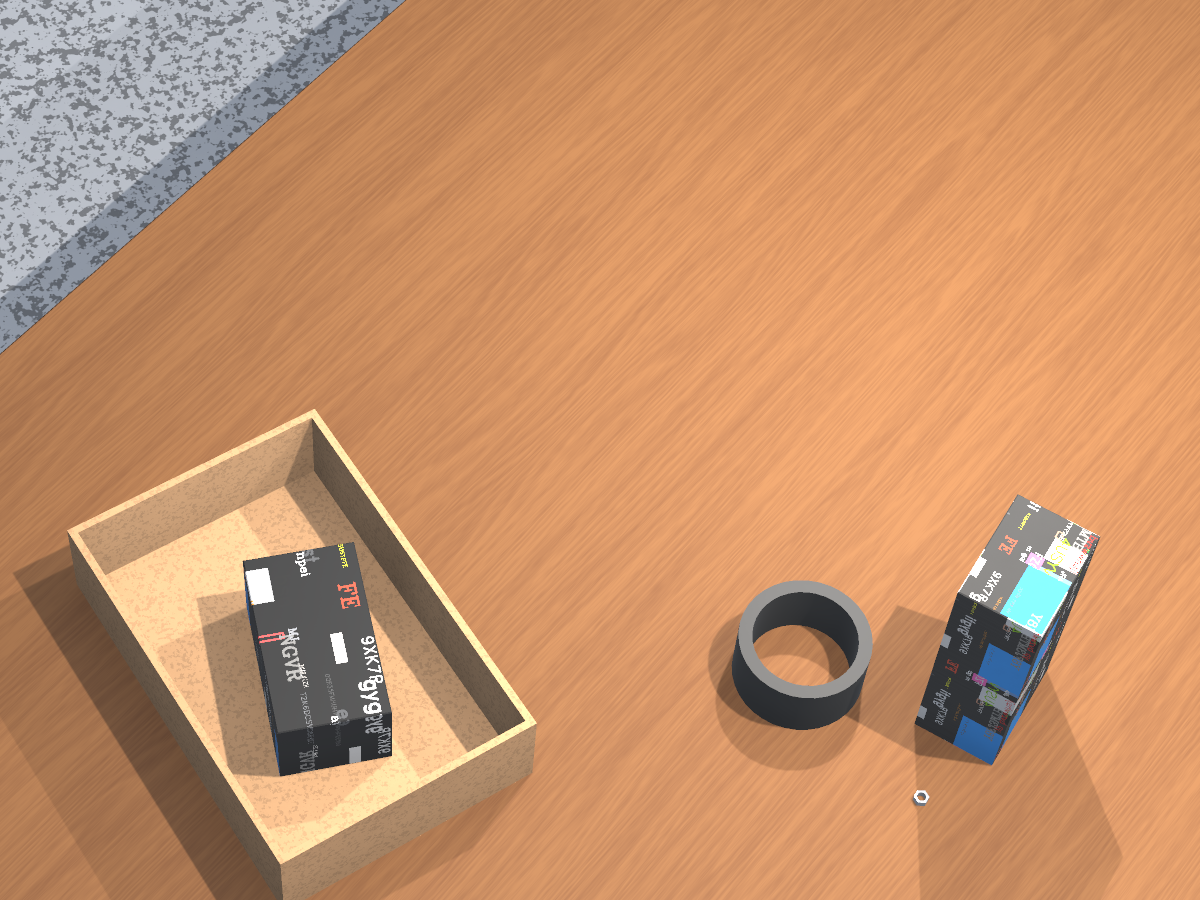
In camera coordinates, the spot at pixel (875,766) has a depth of 6.7 feet.
The box near (318,659) lies at roughly 6.5 feet from the camera.
The distance between the lens and the spot at pixel (651,613) is 6.9 feet.
